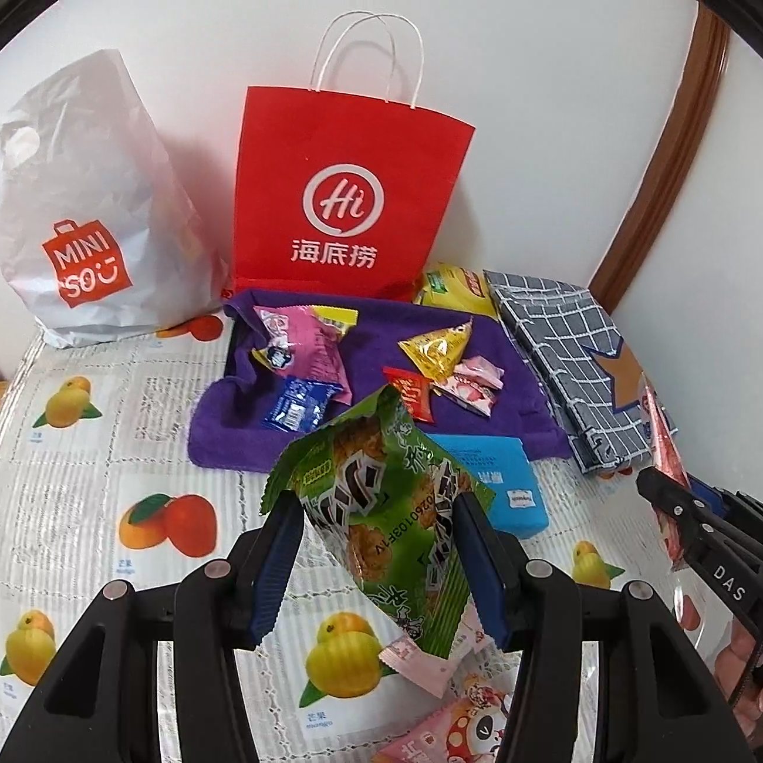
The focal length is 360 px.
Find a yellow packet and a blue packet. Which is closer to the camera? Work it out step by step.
Yellow packet: pixel (436, 351), depth ≈ 37.9 cm
Blue packet: pixel (499, 462), depth ≈ 26.6 cm
Compare the depths: 26.6 < 37.9
Closer: blue packet
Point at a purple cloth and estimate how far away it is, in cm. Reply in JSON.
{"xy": [228, 435], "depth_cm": 25.5}
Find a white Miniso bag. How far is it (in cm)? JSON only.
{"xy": [94, 226], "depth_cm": 21.8}
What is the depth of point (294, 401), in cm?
30.6
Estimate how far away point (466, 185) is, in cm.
43.6
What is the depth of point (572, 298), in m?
0.520
